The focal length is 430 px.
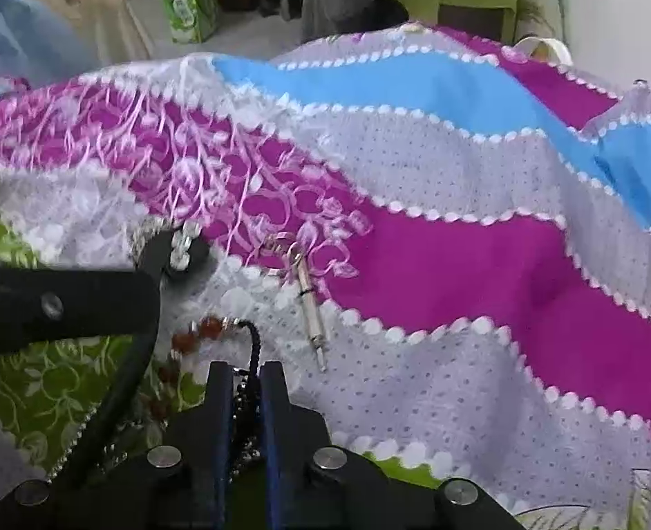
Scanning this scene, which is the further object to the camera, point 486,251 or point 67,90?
point 67,90

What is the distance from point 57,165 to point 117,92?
0.054 meters

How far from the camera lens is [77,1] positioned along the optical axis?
553 mm

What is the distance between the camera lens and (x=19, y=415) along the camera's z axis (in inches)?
4.60

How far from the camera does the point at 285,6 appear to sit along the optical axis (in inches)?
52.63

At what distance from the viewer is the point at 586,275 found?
0.564ft

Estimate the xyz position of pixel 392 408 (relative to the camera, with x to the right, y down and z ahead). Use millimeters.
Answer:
(22, 43, 125)

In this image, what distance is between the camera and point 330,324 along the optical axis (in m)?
0.152

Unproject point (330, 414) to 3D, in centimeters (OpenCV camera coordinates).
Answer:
(0.3, 4.7, 13.0)

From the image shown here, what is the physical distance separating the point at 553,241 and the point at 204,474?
0.511 feet

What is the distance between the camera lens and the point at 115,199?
175 millimetres

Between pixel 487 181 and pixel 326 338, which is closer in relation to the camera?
pixel 326 338

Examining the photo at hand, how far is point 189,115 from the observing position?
201 mm

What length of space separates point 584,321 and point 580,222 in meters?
0.049

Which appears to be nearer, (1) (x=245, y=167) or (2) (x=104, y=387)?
(2) (x=104, y=387)

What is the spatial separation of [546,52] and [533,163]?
0.962 feet

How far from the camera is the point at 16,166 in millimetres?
198
